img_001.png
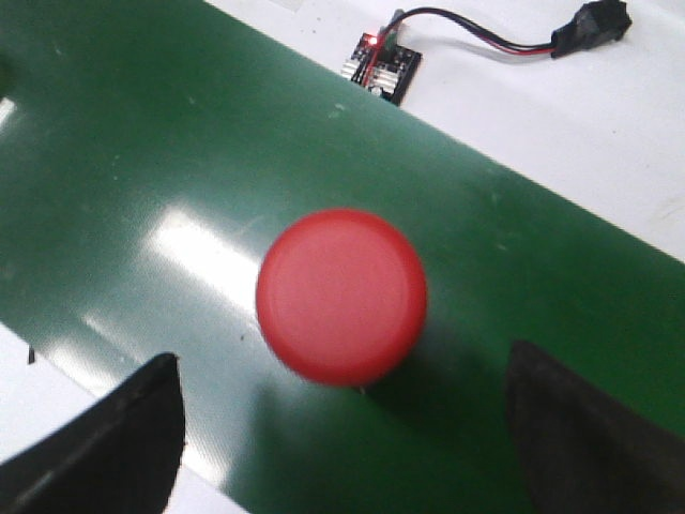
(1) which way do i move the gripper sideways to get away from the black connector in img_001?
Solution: left
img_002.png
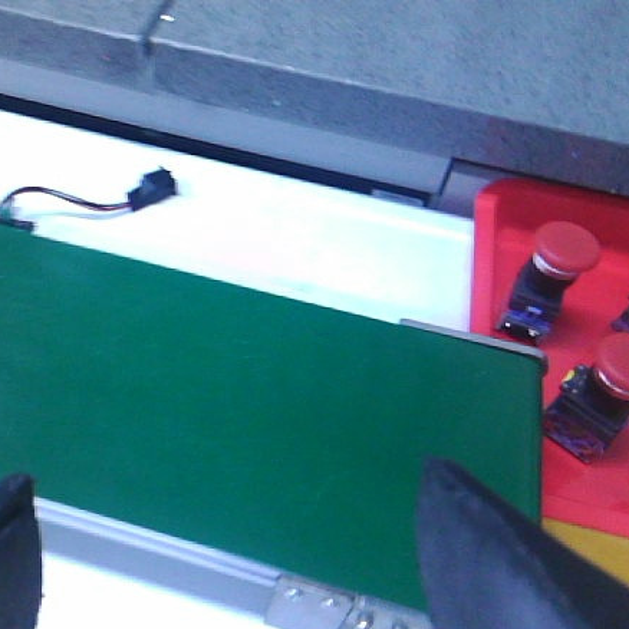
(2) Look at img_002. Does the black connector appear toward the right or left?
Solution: left
